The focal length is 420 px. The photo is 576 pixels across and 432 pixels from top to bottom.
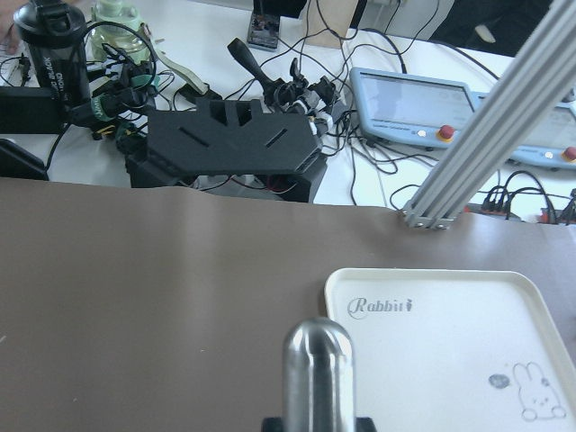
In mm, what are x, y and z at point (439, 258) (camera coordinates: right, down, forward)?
(212, 57, 588)

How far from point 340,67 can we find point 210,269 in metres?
0.735

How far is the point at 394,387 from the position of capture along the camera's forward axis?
457 mm

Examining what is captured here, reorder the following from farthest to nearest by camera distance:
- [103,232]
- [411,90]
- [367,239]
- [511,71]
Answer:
[411,90] → [367,239] → [103,232] → [511,71]

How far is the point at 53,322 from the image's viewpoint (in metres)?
0.421

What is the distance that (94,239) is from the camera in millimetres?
491

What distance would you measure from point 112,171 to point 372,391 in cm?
51.4

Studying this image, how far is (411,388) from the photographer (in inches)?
18.12

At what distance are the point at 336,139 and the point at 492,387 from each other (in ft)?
1.797

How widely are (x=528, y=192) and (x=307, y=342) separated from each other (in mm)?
886

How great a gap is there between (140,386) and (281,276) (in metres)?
0.196

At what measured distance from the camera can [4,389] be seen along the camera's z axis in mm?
375

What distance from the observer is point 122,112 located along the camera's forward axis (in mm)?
687

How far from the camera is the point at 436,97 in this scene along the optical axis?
3.326 feet

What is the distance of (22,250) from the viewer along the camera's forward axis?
463 mm

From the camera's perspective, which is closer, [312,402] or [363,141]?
[312,402]

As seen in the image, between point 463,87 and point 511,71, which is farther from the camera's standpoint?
point 463,87

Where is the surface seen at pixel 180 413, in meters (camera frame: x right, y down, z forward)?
(-0.102, 0.184, 0.394)

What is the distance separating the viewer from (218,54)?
0.982 meters

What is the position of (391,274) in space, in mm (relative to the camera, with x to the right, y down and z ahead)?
(134, 72, 545)

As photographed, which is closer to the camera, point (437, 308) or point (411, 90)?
point (437, 308)

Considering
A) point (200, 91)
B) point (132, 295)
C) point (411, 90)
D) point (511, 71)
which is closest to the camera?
point (511, 71)

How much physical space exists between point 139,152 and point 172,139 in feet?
0.205
